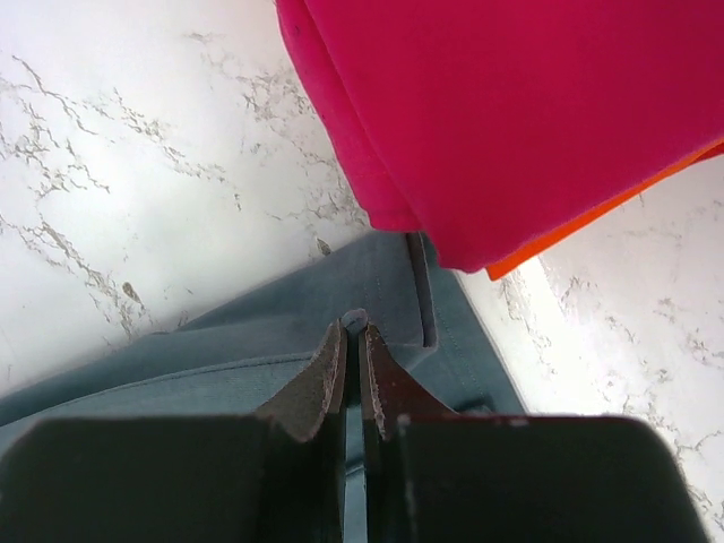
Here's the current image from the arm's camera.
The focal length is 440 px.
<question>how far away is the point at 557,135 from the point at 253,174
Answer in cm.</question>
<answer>16.0 cm</answer>
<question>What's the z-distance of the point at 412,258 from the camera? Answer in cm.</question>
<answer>21.3 cm</answer>
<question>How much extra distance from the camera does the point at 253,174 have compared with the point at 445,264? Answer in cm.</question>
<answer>8.9 cm</answer>
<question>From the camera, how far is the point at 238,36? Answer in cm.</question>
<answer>22.4 cm</answer>
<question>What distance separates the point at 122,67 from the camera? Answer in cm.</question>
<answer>24.3 cm</answer>
